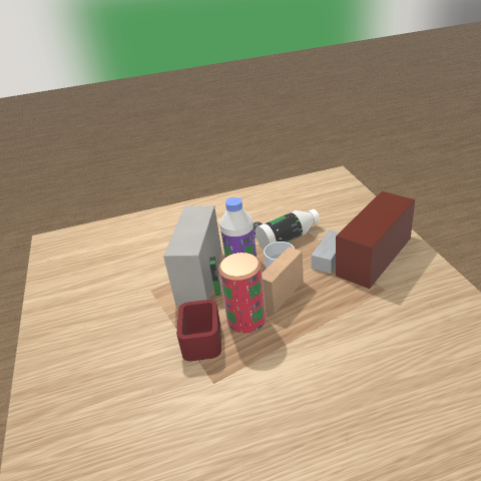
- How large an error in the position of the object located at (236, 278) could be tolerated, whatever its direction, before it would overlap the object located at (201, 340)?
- ~1.2 centimetres
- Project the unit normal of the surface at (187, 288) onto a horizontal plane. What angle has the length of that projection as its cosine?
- ~0 degrees
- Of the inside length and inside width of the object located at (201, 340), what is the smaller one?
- ~4.7 centimetres
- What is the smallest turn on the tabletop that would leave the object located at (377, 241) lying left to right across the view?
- ~51 degrees
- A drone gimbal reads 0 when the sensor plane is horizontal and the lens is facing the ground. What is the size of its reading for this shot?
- ~55 degrees
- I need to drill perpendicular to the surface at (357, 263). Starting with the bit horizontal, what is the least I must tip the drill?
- ~0 degrees
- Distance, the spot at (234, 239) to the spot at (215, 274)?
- ~7.7 centimetres
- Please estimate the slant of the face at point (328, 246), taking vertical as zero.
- ~90 degrees
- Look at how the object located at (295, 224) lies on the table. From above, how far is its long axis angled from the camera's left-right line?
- ~31 degrees
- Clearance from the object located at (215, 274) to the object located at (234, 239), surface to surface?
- ~5.1 centimetres
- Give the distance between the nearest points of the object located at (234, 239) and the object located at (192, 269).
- ~1.4 centimetres
